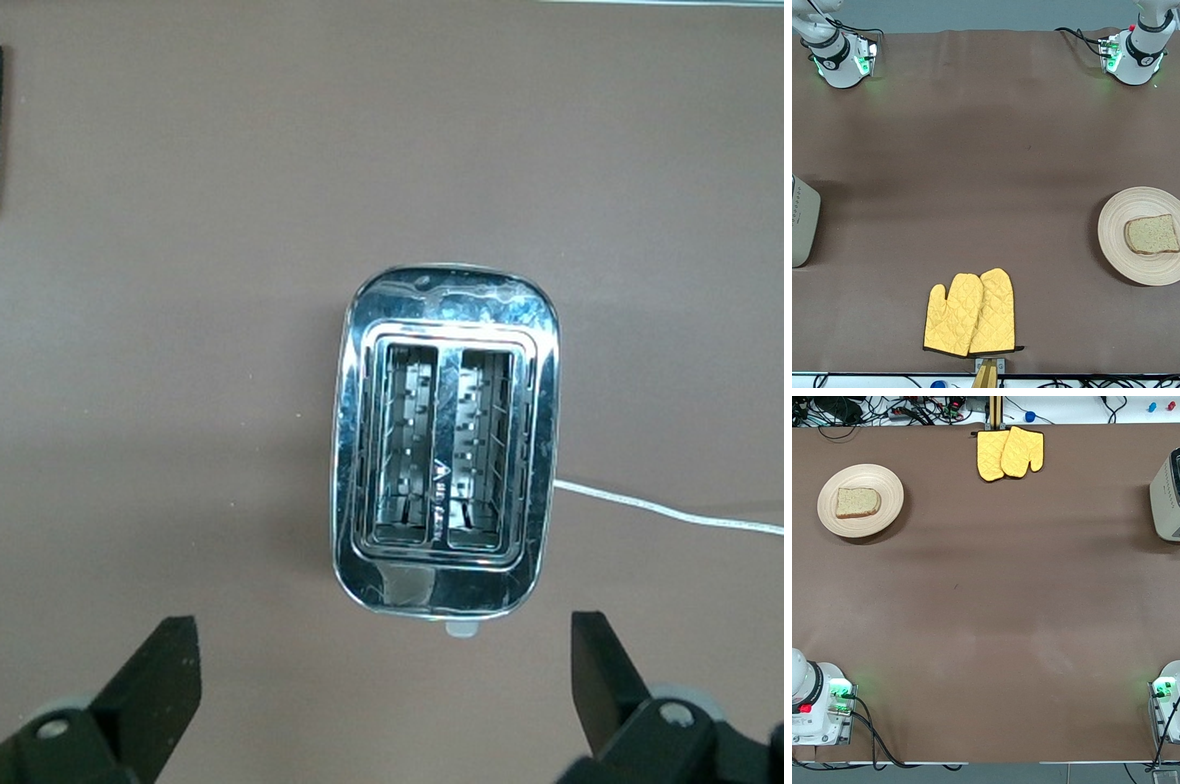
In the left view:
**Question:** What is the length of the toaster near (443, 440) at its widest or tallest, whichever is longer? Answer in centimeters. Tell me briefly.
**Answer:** Along its longest axis, the toaster near (443, 440) measures 24.6 cm.

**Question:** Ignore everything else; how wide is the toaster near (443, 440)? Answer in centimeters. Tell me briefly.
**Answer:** The real-world width of the toaster near (443, 440) is close to 15.5 cm.

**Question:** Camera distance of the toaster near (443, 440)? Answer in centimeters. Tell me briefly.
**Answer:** The z-distance from the camera to the toaster near (443, 440) is 44.2 cm.

